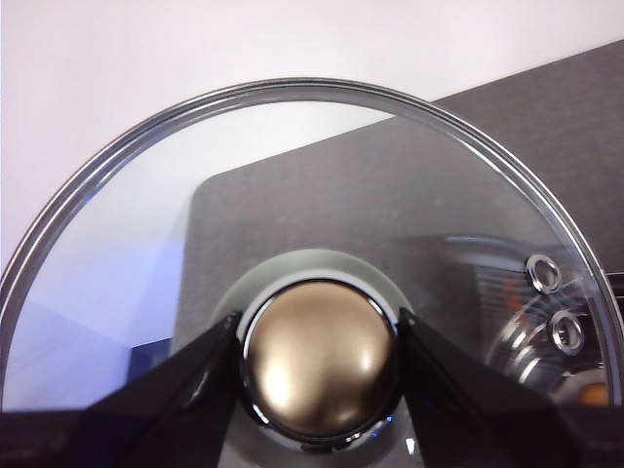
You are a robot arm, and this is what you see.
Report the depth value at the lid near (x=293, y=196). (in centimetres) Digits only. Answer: 73.7
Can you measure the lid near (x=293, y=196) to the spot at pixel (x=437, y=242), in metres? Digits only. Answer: 0.257
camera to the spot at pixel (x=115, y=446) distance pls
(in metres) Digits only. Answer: 0.064
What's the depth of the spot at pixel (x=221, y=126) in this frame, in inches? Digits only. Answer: 28.2
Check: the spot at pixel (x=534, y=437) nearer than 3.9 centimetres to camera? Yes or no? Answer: no
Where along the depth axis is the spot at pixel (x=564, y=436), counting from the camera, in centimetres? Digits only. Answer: 5.5
